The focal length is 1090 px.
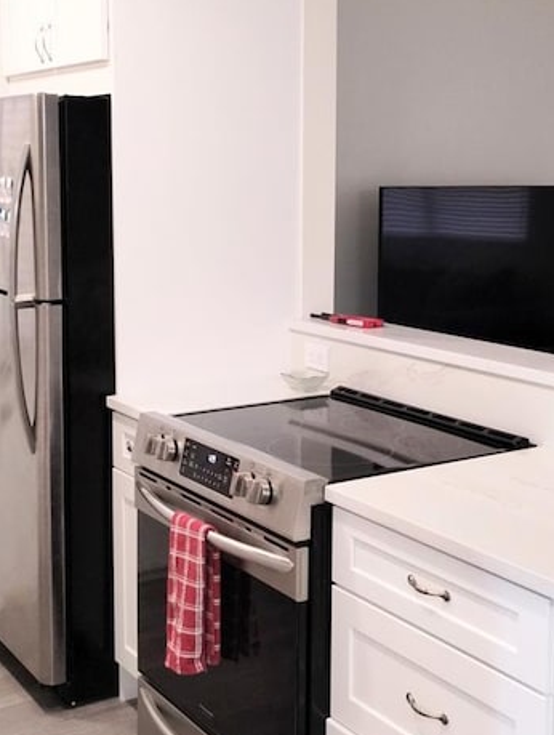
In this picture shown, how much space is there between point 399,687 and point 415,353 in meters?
1.07

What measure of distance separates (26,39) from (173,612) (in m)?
1.91

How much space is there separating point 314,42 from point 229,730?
6.60 feet

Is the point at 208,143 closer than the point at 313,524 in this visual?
No

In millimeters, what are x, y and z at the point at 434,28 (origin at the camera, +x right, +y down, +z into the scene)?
(665, -1431, 4519)

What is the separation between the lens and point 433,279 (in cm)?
429

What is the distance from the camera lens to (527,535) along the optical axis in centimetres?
197

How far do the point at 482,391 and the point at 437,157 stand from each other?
2.08 m

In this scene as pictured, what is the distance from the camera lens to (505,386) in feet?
8.89

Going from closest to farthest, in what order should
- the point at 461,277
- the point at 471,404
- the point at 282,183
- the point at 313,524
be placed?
the point at 313,524, the point at 471,404, the point at 282,183, the point at 461,277

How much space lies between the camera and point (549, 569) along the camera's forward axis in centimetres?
180

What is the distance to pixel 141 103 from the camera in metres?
3.06

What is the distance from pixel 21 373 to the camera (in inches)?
124

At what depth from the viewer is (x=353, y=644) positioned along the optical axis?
2237mm

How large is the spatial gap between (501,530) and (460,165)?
9.72 ft

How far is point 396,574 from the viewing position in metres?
2.11

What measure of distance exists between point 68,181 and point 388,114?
1885 mm

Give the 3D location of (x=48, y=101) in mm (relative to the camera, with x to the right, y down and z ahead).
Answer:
(-612, -714, 2911)

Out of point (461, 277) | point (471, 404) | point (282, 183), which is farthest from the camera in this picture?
point (461, 277)

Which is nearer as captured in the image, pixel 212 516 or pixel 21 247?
pixel 212 516

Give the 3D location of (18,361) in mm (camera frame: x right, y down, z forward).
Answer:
(-740, -20, 3150)

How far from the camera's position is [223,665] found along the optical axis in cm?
251
